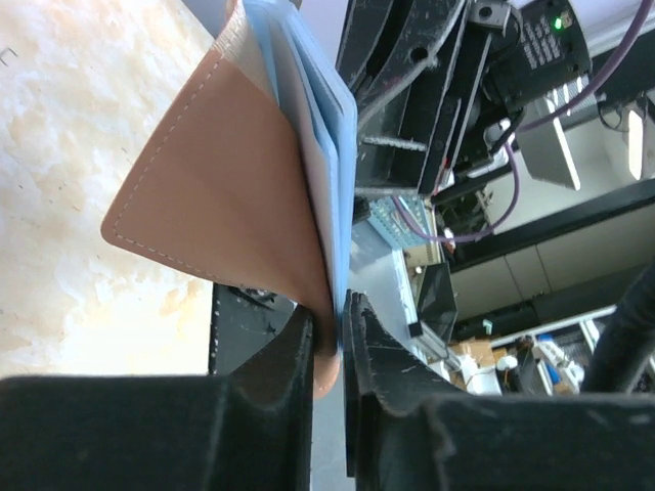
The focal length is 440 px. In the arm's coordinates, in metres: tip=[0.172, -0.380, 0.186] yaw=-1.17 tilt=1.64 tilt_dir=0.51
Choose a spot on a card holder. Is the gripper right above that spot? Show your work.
Card holder: pixel (211, 210)
Going straight down, the gripper lands at: (31, 428)
Offset right in the picture: about -0.049 m, after correcting for the viewing angle (in raw pixels, the point is right of the landing spot)
Offset up in the picture: about 0.005 m
Picture right, in the arm's axes = (cos(yaw), sin(yaw)) = (cos(-1.17), sin(-1.17)) = (0.390, -0.921)
Picture up, in the arm's axes = (-sin(yaw), cos(yaw)) = (0.921, 0.390)
Move = offset right * picture right + offset up * picture up = -0.049 * (0.390, -0.921) + 0.005 * (0.921, 0.390) = (-0.015, 0.047) m
Target = tip + move = (0.172, -0.380) + (-0.015, 0.047) = (0.157, -0.333) m
Distance to move = sqrt((-0.015)^2 + 0.047^2) = 0.049 m
Lined up (within 0.02 m)? 0.049 >= 0.02, so no
